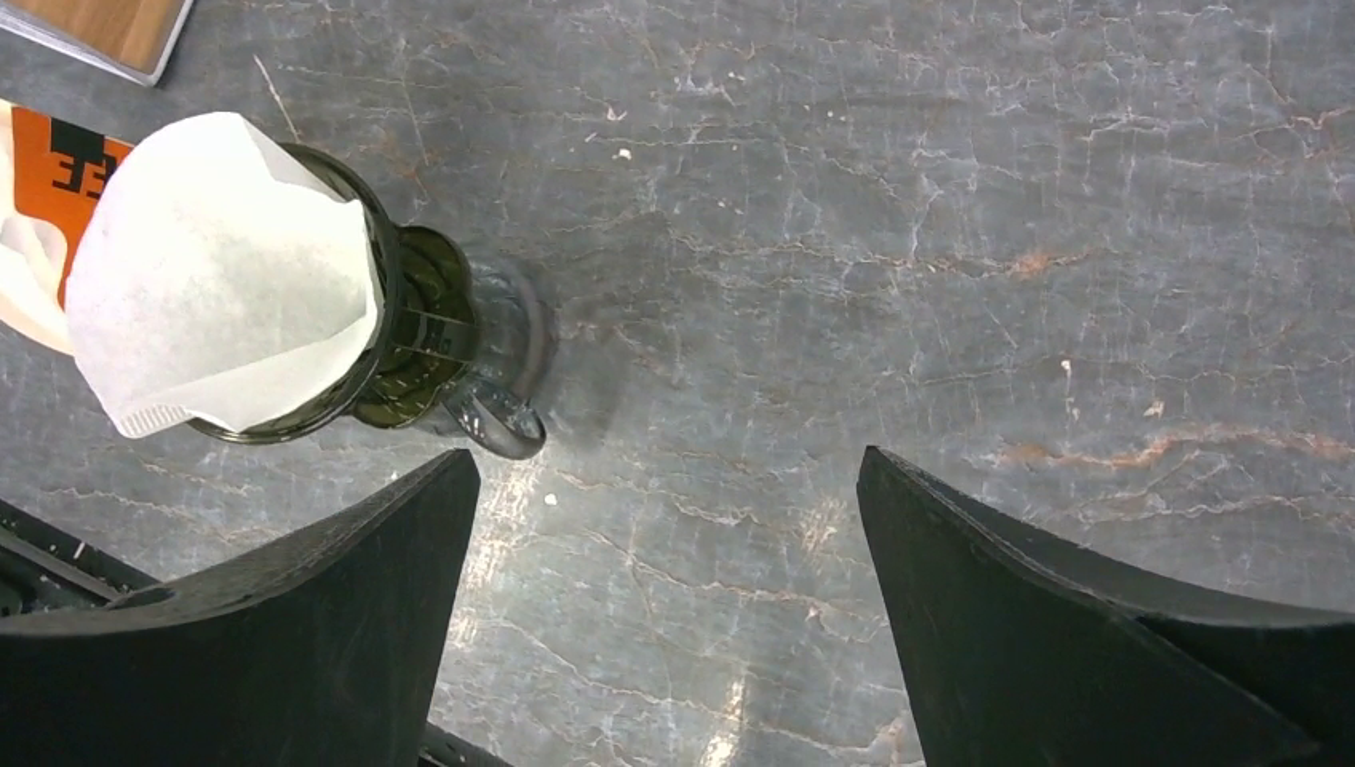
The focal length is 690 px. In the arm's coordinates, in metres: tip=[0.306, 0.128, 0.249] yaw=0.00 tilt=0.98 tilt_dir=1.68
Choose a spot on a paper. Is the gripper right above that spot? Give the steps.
Paper: at (222, 310)
Going straight down, the gripper lands at: (735, 451)
Error right in the picture ~ -0.140 m
Error up in the picture ~ 0.046 m
Picture right, in the arm's axes = (cos(yaw), sin(yaw)) = (cos(0.00), sin(0.00)) = (1.000, 0.000)
Picture up, in the arm's axes = (-sin(yaw), cos(yaw)) = (0.000, 1.000)
Move = error right * picture right + error up * picture up = -0.140 * (1.000, 0.000) + 0.046 * (0.000, 1.000) = (-0.140, 0.046) m
New position = tip + move = (0.306, 0.128) + (-0.140, 0.046) = (0.166, 0.174) m
Length of the move = sqrt((-0.140)**2 + 0.046**2) = 0.147 m
Lined up (within 0.02 m)? 0.147 >= 0.02, so no
